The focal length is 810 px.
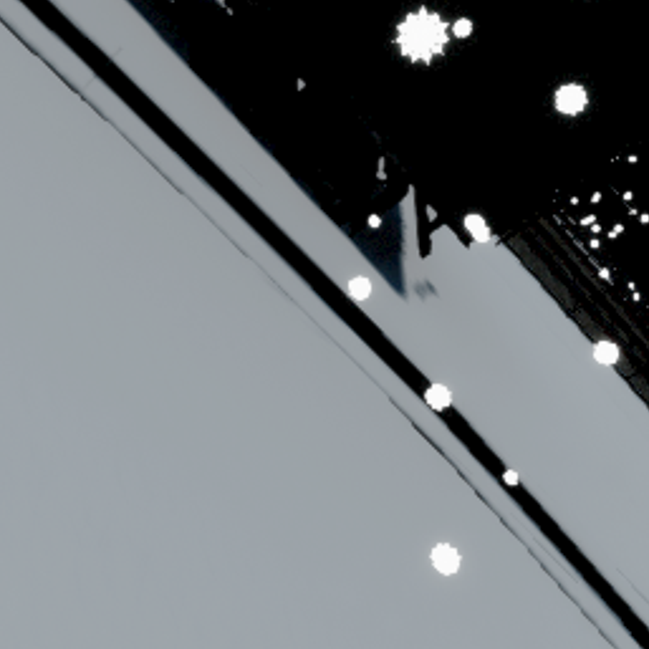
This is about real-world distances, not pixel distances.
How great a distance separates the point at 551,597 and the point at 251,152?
189 inches

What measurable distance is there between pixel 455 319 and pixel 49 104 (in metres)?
5.63

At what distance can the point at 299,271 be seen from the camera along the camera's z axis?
7.33m

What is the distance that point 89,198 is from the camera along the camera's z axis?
5.27 meters

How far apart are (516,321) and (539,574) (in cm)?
485

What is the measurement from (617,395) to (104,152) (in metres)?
12.4

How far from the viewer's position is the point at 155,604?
12.6 feet

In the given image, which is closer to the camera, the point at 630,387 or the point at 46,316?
the point at 46,316

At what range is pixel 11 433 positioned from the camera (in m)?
3.66

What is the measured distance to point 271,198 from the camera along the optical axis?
716cm

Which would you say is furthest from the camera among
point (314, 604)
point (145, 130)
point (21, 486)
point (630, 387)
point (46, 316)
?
point (630, 387)

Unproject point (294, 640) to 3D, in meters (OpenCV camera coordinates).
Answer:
(-0.20, 1.65, 4.56)

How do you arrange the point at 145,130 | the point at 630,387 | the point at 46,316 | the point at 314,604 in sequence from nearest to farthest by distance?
the point at 46,316 < the point at 314,604 < the point at 145,130 < the point at 630,387

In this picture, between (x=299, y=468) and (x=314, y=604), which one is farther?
(x=299, y=468)

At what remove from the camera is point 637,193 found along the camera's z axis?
96.3ft

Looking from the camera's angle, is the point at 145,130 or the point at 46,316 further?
the point at 145,130

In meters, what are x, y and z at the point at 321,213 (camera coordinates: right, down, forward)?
(-0.06, -1.15, 8.15)

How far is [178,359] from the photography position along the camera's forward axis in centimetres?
508

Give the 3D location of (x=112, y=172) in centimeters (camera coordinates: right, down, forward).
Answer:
(-158, -113, 572)

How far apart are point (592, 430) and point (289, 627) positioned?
26.6 ft

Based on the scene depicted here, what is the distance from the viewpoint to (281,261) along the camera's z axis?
23.4ft

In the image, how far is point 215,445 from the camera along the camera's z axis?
4.93 m

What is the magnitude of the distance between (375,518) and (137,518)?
2370 millimetres
